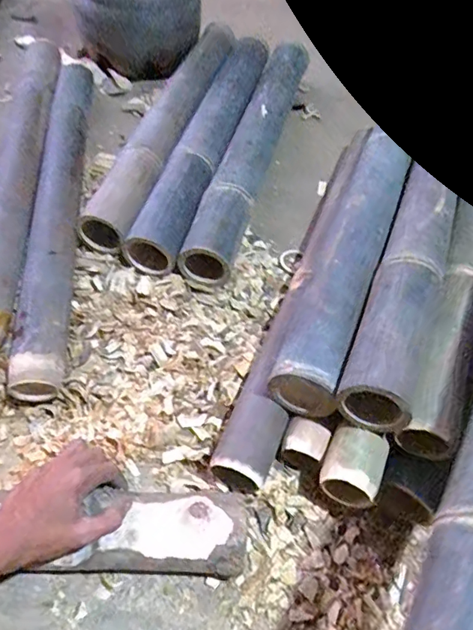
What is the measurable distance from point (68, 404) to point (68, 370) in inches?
1.54

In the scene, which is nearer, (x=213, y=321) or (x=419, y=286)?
(x=419, y=286)

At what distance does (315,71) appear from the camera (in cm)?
93.9

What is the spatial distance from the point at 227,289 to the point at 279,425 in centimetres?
20.4

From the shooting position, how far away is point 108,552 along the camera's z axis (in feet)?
1.443

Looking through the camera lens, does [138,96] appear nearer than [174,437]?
No

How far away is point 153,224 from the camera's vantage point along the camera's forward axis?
0.633 m

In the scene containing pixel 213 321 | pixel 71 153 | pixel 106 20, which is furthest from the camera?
pixel 106 20

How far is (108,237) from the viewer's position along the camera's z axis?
653 millimetres

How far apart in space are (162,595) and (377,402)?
28.7 centimetres

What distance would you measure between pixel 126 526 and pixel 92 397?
0.159 m

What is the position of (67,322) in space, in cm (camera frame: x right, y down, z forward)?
(-20.5, 0.9, 58.1)

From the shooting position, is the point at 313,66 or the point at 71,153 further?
the point at 313,66

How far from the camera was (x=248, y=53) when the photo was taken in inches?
33.52

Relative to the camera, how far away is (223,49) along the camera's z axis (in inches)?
33.30

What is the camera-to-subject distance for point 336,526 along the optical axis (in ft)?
1.685

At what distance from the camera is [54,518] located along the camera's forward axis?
41.0 centimetres

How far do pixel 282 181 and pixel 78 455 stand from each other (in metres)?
0.535

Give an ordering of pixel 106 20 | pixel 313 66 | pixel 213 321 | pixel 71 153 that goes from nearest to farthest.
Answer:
pixel 213 321
pixel 71 153
pixel 106 20
pixel 313 66

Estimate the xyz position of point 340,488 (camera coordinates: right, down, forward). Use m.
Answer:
(0.101, 0.169, 0.468)

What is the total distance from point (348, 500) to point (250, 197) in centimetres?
40.9

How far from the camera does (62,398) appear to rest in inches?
21.91

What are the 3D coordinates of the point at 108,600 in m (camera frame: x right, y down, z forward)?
(-0.125, 0.280, 0.470)
